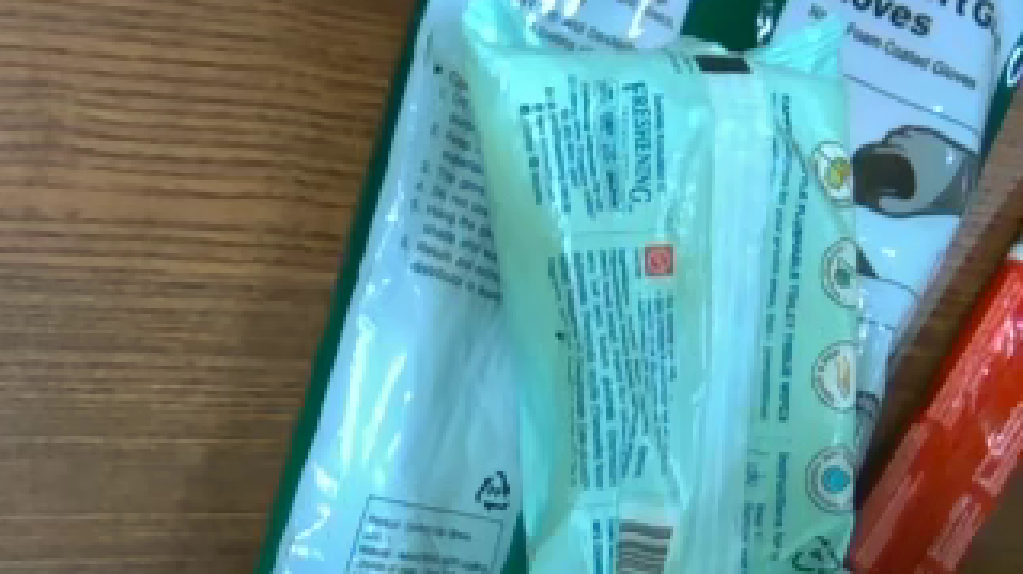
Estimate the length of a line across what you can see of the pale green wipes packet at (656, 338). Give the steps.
Actual size: about 6.5 cm
Opposite edges: (515, 347), (858, 326)
Size in the image = sqrt((858 - 515)^2 + (347 - 326)^2) = 344 px
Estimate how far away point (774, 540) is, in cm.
19.5
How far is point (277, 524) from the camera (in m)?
0.196
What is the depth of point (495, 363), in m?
0.199
